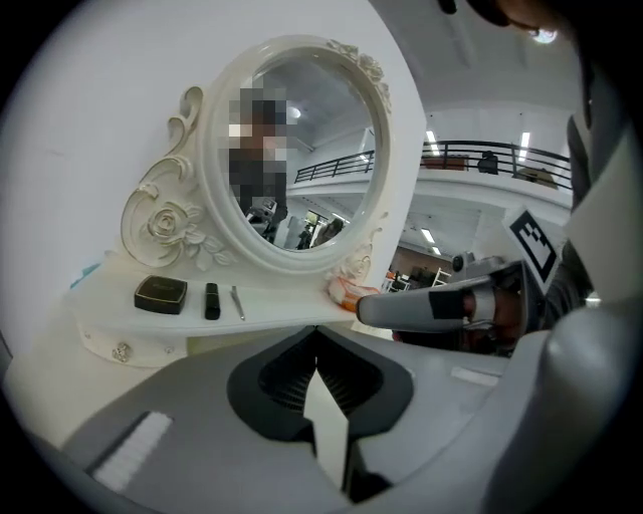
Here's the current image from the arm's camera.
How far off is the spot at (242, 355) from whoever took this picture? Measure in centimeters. Maybe 6.4 centimeters.
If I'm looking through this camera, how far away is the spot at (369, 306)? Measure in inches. The camera is 4.1 inches from the spot at (369, 306).
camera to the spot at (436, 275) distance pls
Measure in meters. I'd say 4.195 meters.
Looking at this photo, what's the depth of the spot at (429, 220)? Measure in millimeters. It's roughly 3194 millimeters from the lens.
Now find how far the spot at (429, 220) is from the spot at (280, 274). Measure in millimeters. Roughly 4133 millimeters.
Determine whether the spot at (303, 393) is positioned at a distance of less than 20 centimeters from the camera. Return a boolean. True
